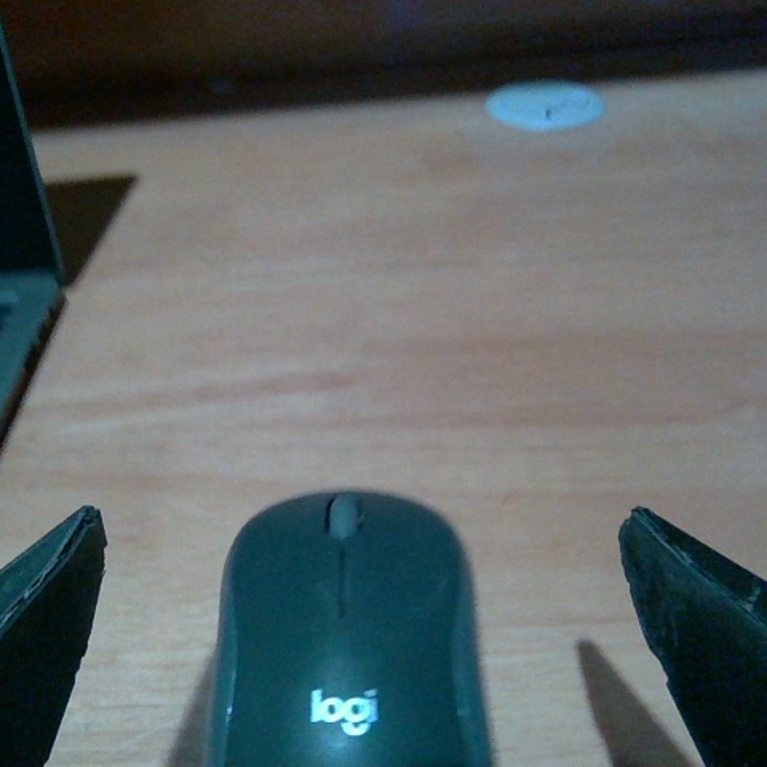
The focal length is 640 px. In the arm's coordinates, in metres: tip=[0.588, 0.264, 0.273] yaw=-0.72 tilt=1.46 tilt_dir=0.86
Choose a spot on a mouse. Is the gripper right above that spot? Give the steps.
Mouse: at (342, 639)
Going straight down, the gripper lands at: (364, 606)
Error right in the picture: about -0.005 m
Error up in the picture: about -0.005 m
Picture right, in the arm's axes = (cos(yaw), sin(yaw)) = (cos(-0.72), sin(-0.72)) = (0.752, -0.659)
Picture up, in the arm's axes = (-sin(yaw), cos(yaw)) = (0.659, 0.752)
Move = error right * picture right + error up * picture up = -0.005 * (0.752, -0.659) + (-0.005) * (0.659, 0.752) = (-0.007, 0.000) m
New position = tip + move = (0.588, 0.264) + (-0.007, 0.000) = (0.581, 0.264) m
Distance to move = sqrt((-0.007)^2 + 0.000^2) = 0.007 m
Lined up (within 0.02 m)? 0.007 < 0.02, so yes
